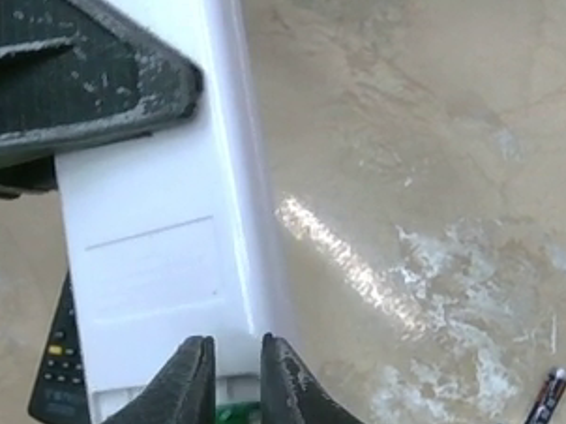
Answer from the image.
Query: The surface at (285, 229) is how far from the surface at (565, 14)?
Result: Approx. 20 cm.
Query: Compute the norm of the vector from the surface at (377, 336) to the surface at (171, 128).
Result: Approx. 26 cm.
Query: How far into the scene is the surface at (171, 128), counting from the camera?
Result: Approx. 16 cm.
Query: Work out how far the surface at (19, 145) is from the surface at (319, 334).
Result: Approx. 26 cm.
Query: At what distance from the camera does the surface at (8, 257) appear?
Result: Approx. 48 cm.
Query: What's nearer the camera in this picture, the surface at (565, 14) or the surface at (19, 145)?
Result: The surface at (19, 145).
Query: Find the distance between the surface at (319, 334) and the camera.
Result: Approx. 40 cm.
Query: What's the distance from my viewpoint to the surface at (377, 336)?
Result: Approx. 39 cm.
